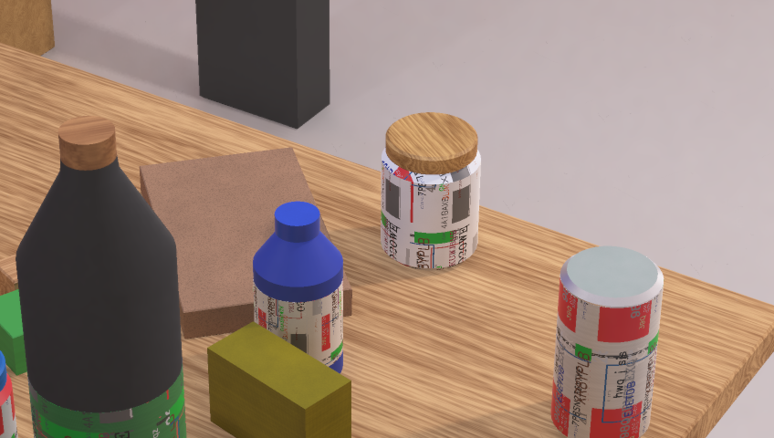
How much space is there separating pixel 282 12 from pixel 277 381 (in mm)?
1564

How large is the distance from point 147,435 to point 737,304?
1.703ft

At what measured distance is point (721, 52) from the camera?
3.158 m

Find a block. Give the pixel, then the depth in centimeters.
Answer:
[275, 389], 134.6 centimeters

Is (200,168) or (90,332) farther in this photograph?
(200,168)

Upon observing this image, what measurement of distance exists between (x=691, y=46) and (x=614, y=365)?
1.881m

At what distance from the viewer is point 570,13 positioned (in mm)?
3258

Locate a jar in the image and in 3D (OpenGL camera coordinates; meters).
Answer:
[430, 191], at (0.031, 0.020, -1.520)

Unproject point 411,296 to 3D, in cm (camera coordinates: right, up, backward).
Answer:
(1.8, -5.6, -153.8)

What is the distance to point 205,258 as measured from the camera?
153.3 centimetres

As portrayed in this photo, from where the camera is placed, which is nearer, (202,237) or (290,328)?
(290,328)

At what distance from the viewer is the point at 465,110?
3007 millimetres

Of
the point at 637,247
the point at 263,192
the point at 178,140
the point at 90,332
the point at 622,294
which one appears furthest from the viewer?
the point at 637,247

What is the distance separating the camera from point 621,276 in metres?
1.348

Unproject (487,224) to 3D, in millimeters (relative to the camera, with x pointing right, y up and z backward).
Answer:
(77, -5, -1617)

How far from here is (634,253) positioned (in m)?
1.370

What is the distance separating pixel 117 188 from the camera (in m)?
1.133

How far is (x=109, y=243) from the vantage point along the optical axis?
1.131 m

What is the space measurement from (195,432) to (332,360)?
10.8cm
